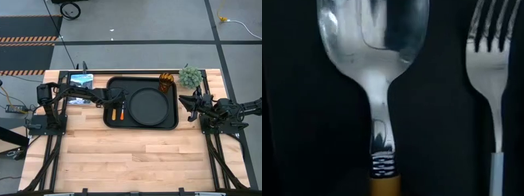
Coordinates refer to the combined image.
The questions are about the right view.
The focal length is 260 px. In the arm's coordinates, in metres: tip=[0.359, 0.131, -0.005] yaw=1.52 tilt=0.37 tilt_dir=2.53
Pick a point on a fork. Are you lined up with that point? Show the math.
Fork: at (493, 84)
Spot straight below the gripper: (387, 179)
Gap right in the image ≈ 0.047 m
Gap up in the image ≈ 0.041 m
Image right, in the arm's axes = (cos(yaw), sin(yaw)) = (cos(1.52), sin(1.52)) = (0.051, 0.999)
Image up, in the arm's axes = (-sin(yaw), cos(yaw)) = (-0.999, 0.051)
Move = gap right × image right + gap up × image up = 0.047 × (0.051, 0.999) + 0.041 × (-0.999, 0.051) = (-0.039, 0.049) m
Target = tip + move = (0.359, 0.131) + (-0.039, 0.049) = (0.320, 0.180) m
Length of the move = √((-0.039)² + 0.049²) = 0.063 m
Lined up (within 0.02 m)? 0.063 ≥ 0.02, so no
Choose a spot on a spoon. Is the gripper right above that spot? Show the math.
Spoon: at (373, 36)
Spot straight below the gripper: (387, 179)
Gap right in the image ≈ -0.008 m
Gap up in the image ≈ 0.057 m
Image right, in the arm's axes = (cos(yaw), sin(yaw)) = (cos(1.52), sin(1.52)) = (0.051, 0.999)
Image up, in the arm's axes = (-sin(yaw), cos(yaw)) = (-0.999, 0.051)
Move = gap right × image right + gap up × image up = -0.008 × (0.051, 0.999) + 0.057 × (-0.999, 0.051) = (-0.057, -0.005) m
Target = tip + move = (0.359, 0.131) + (-0.057, -0.005) = (0.302, 0.126) m
Length of the move = √((-0.057)² + (-0.005)²) = 0.057 m
Lined up (within 0.02 m)? 0.057 ≥ 0.02, so no
